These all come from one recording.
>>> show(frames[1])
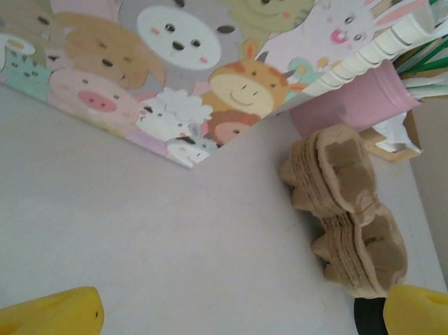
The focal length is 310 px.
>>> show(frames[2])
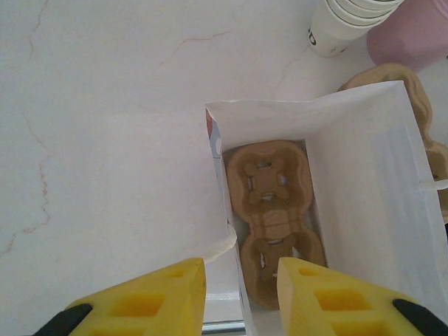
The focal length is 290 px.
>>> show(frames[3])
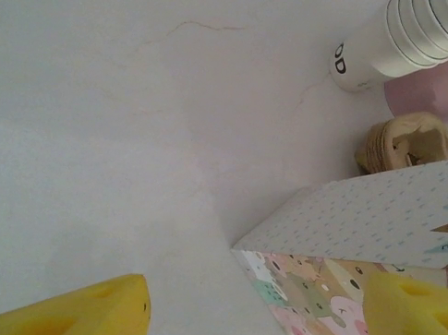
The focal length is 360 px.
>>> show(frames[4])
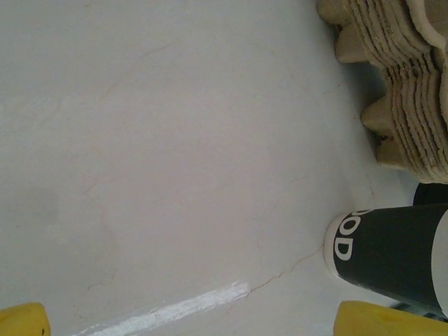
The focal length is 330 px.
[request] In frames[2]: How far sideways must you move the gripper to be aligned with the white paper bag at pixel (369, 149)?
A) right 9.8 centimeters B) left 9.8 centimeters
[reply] A
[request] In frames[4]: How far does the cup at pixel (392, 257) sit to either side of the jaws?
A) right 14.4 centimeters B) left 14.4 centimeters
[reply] A
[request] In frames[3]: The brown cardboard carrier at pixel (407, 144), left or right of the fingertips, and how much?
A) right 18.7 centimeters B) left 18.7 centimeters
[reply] A
